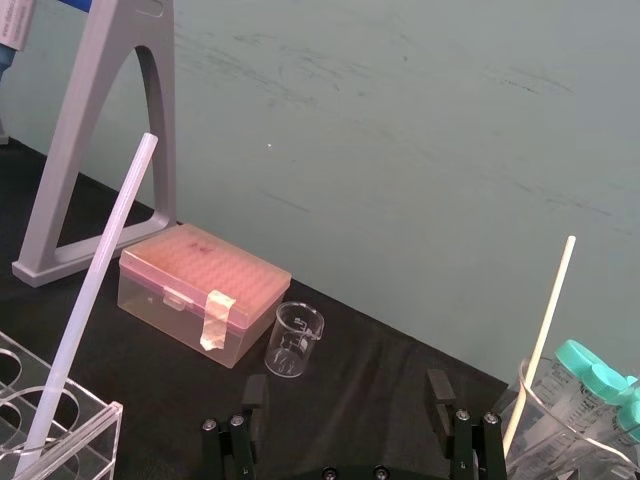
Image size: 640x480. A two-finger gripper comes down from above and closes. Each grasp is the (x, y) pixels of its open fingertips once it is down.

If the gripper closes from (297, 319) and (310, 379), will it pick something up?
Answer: Yes

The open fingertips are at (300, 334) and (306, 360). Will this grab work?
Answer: No

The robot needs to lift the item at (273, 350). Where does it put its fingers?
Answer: [[271, 376], [332, 342]]

